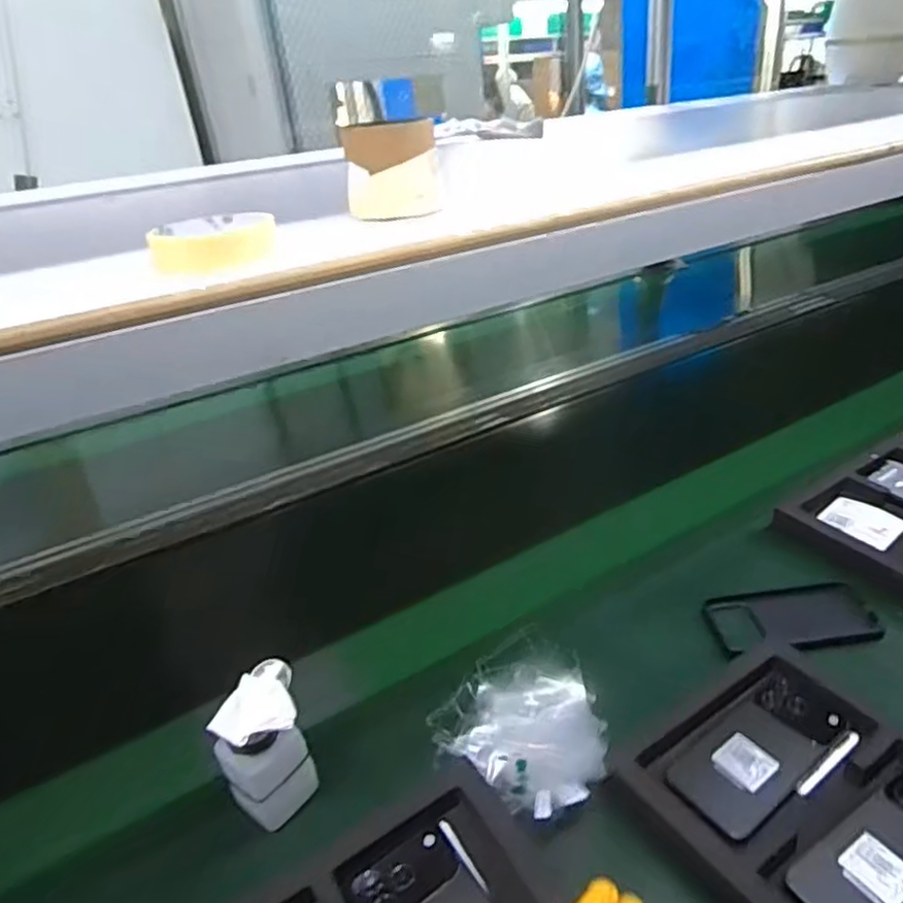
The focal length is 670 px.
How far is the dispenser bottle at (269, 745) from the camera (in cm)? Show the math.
Opposite edges: (242, 674), (282, 827)
True size parallel to the image plane: about 12.6 cm
Size in the image = sqrt((282 - 242)^2 + (827 - 674)^2) = 158 px
Distance = focal length * true size / size in the image = 670 * 12.6 / 158 = 53.4 cm
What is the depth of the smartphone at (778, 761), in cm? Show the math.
Opposite edges: (700, 816), (829, 690)
True size parallel to the image plane: about 14.9 cm
Size in the image = sqrt((829 - 700)^2 + (816 - 690)^2) = 180 px
Distance = focal length * true size / size in the image = 670 * 14.9 / 180 = 55.5 cm
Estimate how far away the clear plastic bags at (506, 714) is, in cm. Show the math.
Opposite edges: (472, 672), (603, 777)
True size parallel to the image plane: about 14.8 cm
Size in the image = sqrt((603 - 472)^2 + (777 - 672)^2) = 168 px
Distance = focal length * true size / size in the image = 670 * 14.8 / 168 = 59.0 cm
